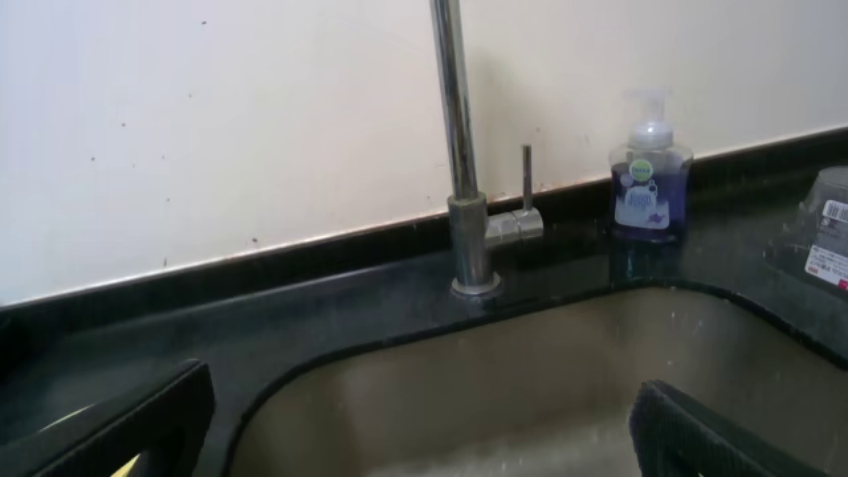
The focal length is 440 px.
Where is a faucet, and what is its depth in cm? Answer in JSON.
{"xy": [481, 232], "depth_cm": 42.3}
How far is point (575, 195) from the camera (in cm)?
55.1
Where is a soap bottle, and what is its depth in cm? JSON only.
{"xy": [649, 160], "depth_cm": 48.4}
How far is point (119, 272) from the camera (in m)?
0.482
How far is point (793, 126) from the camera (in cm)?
59.6
